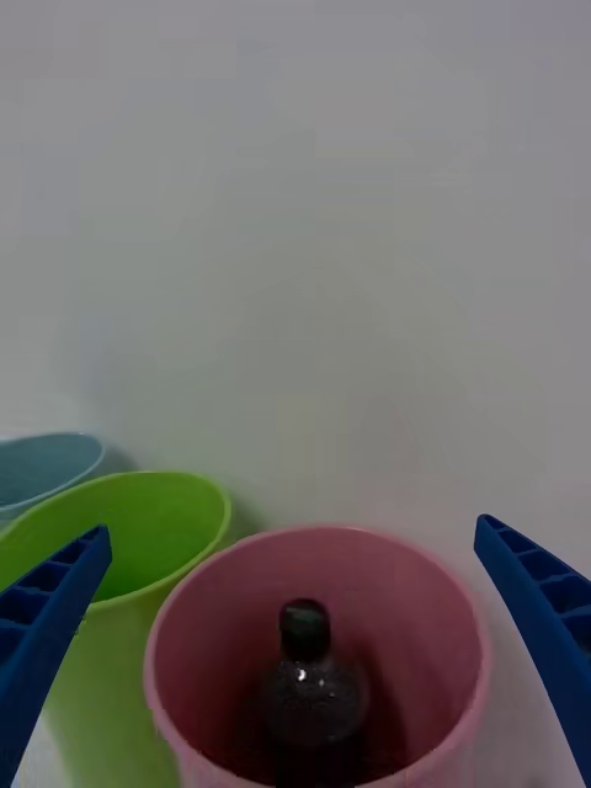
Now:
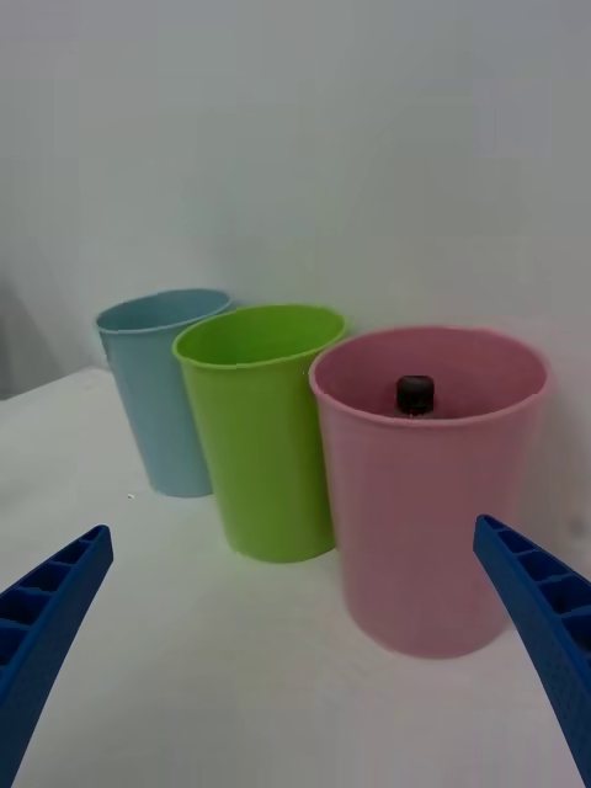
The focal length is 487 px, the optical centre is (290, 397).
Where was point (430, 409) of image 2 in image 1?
[330, 655]
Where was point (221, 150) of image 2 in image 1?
[90, 284]
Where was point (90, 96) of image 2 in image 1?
out of view
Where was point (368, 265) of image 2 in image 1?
[258, 435]
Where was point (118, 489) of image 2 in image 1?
out of view
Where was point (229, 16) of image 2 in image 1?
[92, 143]
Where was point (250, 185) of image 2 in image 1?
[123, 326]
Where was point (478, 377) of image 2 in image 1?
[393, 602]
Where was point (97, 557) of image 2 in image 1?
on the gripper
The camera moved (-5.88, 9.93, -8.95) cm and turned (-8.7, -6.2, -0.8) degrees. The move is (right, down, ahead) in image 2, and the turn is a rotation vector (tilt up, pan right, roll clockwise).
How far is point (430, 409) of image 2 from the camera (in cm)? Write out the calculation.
Match in image 1: (330, 655)
Lens distortion: small
With the camera's turn undone = (330, 655) rotated by (8.7, 6.2, 0.8) degrees = (377, 570)
Parallax in y = 570 − 409 = 161 px
Pixels from centre = 570 − 397 = 173 px
Depth = (focal length × move down − pixels from centre × move ahead) ÷ parallax = (487 × 9.93 − 173 × (-8.95)) ÷ 161 = (4835.91 − (-1548.35)) ÷ 161 = 6384.26 ÷ 161 = 39.7 cm
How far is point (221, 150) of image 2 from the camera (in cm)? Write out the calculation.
Match in image 1: (90, 284)
Lens distortion: small
With the camera's turn undone = (90, 284) rotated by (8.7, 6.2, 0.8) degrees = (143, 206)
Parallax in x = 143 − 221 = -78 px
Pixels from centre = 143 − 290 = -147 px
Depth = (focal length × move right − pixels from centre × move ahead) ÷ parallax = (487 × (-5.88) − (-147) × (-8.95)) ÷ (-78) = (-2863.56 − 1315.65) ÷ (-78) = -4179.21 ÷ (-78) = 53.6 cm
